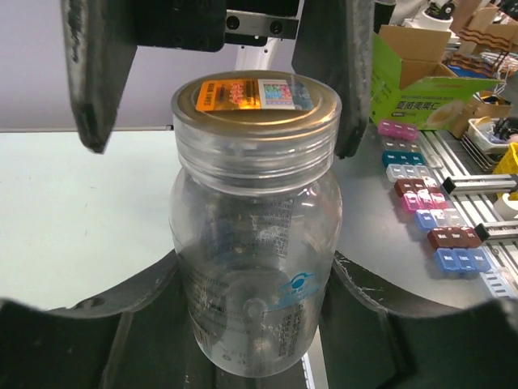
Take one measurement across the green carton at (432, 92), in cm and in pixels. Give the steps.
Actual size ≈ 24.1 cm
Opposite edges: (429, 129), (439, 31)
Size in the image = √((439 − 429)² + (129 − 31)²) = 99 px
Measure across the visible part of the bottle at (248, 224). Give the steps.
Actual size ≈ 5.1 cm
Opposite edges: (171, 224), (340, 224)
Size in the image = 340 − 171 = 169 px
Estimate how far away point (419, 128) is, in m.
0.816
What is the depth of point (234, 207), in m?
0.080
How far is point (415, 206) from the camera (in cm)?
62.1
